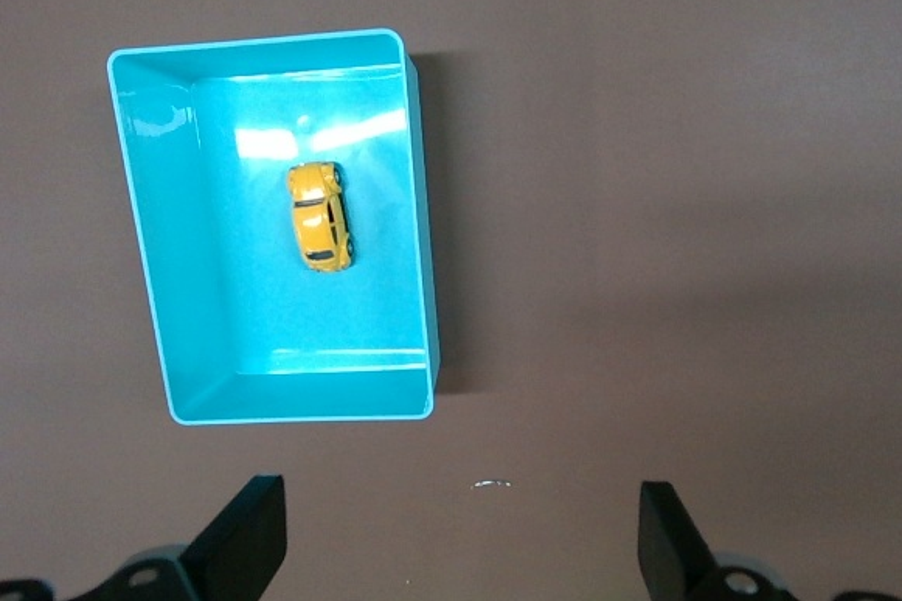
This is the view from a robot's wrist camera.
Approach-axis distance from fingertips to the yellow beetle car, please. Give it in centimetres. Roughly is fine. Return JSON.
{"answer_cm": 40}

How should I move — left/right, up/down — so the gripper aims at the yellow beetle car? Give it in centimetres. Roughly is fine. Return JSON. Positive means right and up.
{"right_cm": -16, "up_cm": 7}

